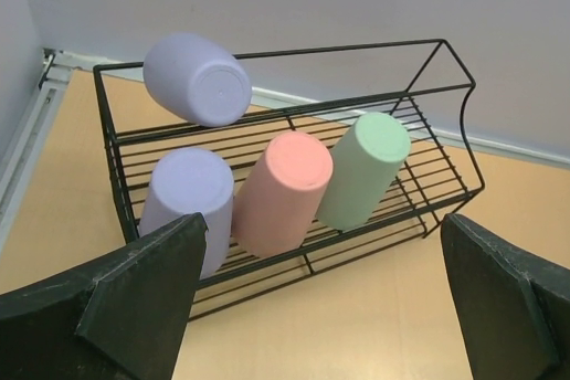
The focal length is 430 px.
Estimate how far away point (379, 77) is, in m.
0.75
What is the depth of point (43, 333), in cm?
6.9
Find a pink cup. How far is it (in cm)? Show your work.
Position in the image: (276, 203)
Edges: (247, 177), (315, 211)
Apparent size = sqrt((315 - 247)^2 + (211 - 177)^2) = 76 px
True size ≈ 6.8 cm
Distance from the camera = focal length * true size / apparent size = 430 * 6.8 / 76 = 38.5 cm
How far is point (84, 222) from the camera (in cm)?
53.9
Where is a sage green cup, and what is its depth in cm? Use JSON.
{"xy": [372, 150], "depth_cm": 40.9}
